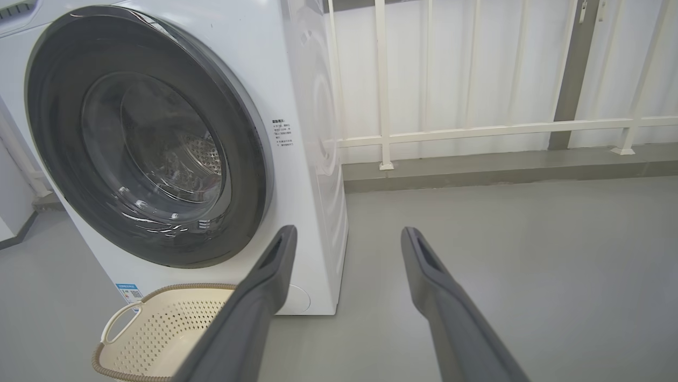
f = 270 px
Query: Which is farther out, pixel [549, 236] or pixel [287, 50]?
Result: Pixel [549, 236]
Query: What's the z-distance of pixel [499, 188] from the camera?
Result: 1158mm
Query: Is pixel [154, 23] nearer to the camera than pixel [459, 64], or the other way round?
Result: Pixel [154, 23]
